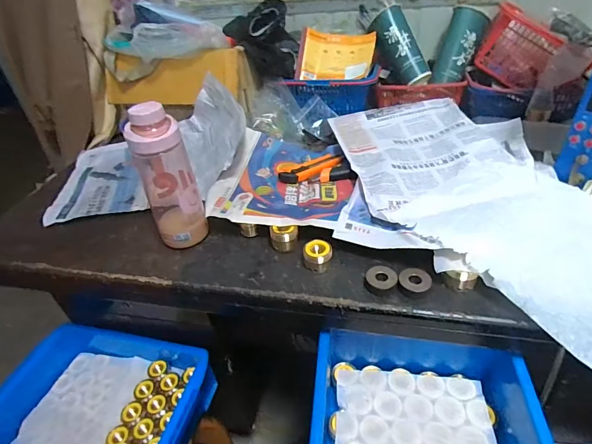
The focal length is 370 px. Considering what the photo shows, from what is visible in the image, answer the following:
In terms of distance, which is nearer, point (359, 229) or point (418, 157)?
point (359, 229)

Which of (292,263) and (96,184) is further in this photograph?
(96,184)

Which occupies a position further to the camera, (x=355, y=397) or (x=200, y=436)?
(x=200, y=436)

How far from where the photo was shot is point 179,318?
2.218ft

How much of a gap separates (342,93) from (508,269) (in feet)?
1.804

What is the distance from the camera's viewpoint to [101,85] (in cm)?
86.8

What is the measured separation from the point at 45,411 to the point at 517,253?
2.734 ft

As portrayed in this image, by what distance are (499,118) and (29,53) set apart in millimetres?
1043

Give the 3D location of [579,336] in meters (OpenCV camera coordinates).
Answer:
(0.314, 0.127, 0.410)

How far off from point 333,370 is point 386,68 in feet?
2.219

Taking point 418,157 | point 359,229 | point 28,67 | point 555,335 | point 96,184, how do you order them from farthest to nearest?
1. point 28,67
2. point 96,184
3. point 418,157
4. point 359,229
5. point 555,335

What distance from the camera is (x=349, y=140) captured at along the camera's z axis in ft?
2.257

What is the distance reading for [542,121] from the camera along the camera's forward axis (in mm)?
733

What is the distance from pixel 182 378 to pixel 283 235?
361 millimetres

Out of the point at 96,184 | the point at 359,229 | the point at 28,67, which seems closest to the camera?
the point at 359,229

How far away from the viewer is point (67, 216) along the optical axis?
25.57 inches

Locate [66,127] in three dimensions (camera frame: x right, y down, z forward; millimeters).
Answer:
(-570, -234, 916)

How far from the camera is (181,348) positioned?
739mm

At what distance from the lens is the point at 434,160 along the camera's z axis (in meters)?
0.632

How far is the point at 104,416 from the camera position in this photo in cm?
67.7

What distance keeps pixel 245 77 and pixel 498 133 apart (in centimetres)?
52.6

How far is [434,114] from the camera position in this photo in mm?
719

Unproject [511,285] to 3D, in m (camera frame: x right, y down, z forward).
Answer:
(0.249, 0.073, 0.429)
